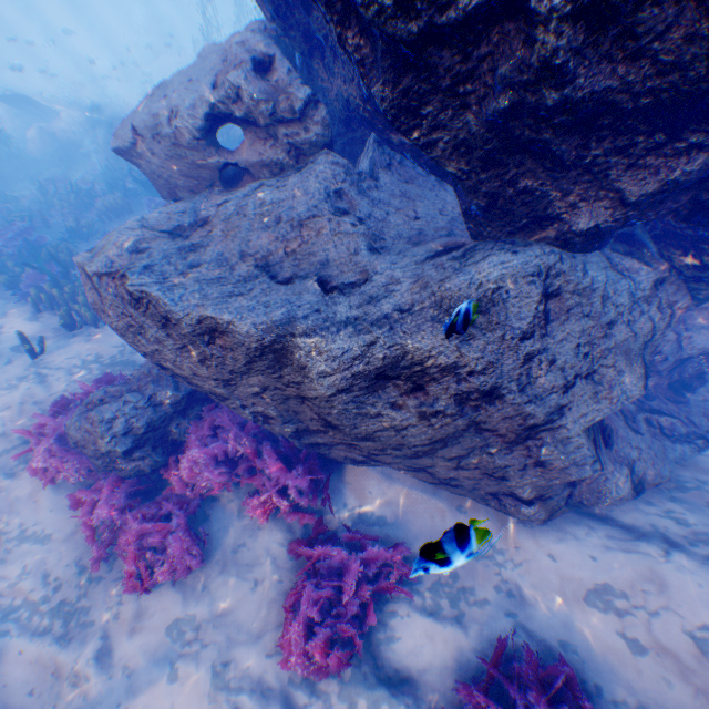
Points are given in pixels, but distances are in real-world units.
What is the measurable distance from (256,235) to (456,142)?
272cm

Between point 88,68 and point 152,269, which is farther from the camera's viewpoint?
point 88,68

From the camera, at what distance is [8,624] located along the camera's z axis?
4930 mm

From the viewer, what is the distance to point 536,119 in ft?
9.16

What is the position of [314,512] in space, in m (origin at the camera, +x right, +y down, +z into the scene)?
(-0.63, 2.48, 5.56)

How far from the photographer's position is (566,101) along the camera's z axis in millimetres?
2588

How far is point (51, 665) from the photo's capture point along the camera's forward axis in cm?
462

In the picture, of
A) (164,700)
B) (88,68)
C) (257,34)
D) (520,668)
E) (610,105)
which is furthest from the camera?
(88,68)

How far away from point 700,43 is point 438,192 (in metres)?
3.68

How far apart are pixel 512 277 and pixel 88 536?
23.1ft

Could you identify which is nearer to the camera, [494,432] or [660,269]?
[494,432]

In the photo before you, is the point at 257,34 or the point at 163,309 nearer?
the point at 163,309

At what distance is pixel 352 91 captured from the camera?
4.59 metres

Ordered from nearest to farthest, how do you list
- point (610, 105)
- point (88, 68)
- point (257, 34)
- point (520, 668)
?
point (610, 105)
point (520, 668)
point (257, 34)
point (88, 68)

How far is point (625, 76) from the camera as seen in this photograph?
251cm

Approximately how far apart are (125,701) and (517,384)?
6099 millimetres

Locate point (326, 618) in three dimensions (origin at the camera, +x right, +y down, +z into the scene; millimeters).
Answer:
(-349, 3261, 4375)

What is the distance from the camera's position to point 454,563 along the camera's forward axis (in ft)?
5.50

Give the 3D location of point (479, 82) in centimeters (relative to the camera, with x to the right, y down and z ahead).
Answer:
(96, -210, 274)

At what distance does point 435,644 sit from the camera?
174 inches

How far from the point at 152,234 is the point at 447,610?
6.51 m

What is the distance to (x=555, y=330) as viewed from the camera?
4.07 meters

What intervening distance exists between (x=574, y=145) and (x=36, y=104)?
27624 millimetres
